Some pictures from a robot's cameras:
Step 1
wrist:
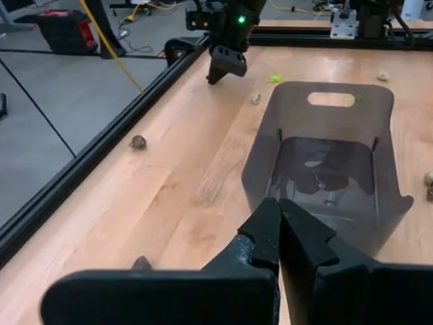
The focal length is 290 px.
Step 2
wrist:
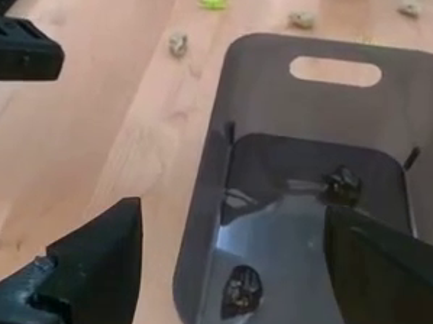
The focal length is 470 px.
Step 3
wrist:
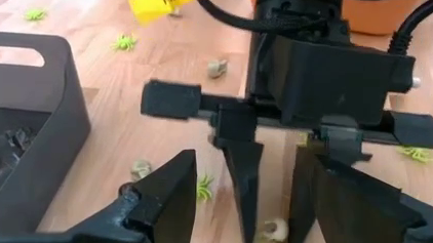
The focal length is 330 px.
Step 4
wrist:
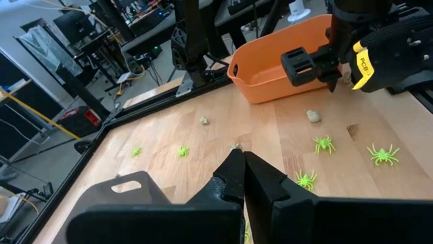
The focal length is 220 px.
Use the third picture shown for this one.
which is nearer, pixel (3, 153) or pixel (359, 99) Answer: Going with pixel (359, 99).
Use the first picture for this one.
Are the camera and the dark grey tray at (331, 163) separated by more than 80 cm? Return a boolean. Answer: false
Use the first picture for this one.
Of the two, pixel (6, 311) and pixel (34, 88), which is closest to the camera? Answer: Pixel (6, 311).
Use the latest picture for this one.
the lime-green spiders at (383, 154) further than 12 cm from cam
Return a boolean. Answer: true
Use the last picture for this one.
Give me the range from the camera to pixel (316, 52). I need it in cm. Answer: About 30.1 cm from the camera.
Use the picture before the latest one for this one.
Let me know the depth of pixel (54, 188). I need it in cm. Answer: Approximately 25.3 cm.
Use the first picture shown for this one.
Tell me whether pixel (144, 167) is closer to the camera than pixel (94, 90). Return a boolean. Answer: true
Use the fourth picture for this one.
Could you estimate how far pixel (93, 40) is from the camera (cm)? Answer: Depth: 343.3 cm.
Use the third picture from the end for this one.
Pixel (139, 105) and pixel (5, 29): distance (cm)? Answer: Straight line: 15.0 cm.
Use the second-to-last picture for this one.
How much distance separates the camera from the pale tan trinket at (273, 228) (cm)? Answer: Roughly 22.5 cm.
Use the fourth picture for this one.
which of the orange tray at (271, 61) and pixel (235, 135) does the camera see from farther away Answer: It's the orange tray at (271, 61).
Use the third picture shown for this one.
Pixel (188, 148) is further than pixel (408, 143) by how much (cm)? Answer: Roughly 9.0 cm.
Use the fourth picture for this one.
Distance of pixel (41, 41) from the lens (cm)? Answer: I'd estimate 333.8 cm.
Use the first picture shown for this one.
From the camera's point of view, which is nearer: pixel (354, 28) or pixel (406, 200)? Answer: Pixel (406, 200), by the look of it.
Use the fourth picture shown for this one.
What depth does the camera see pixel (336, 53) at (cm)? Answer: 28.7 cm.
